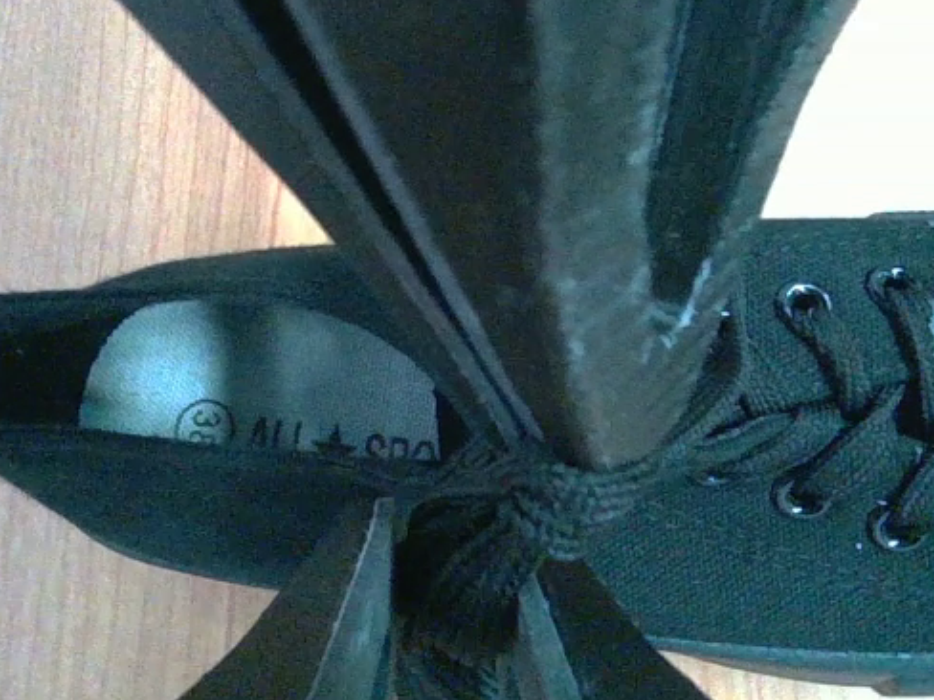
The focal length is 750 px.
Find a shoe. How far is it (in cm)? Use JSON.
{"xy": [852, 532], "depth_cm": 12.5}
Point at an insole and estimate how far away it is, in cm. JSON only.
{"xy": [201, 371], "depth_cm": 16.2}
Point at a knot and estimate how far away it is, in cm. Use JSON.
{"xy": [502, 513], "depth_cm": 7.6}
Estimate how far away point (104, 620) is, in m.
0.172
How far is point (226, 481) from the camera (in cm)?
12.5
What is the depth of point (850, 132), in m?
0.179
